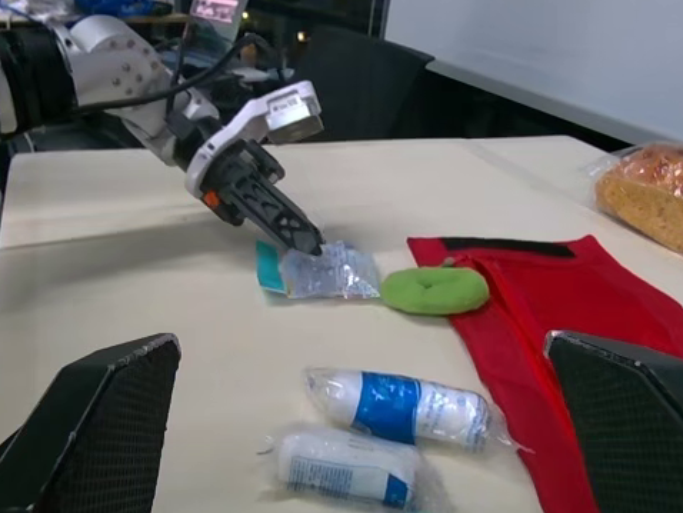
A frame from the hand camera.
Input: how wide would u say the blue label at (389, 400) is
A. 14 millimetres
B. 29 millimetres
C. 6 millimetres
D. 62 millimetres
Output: B
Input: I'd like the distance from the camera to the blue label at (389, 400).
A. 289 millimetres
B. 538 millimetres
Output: A
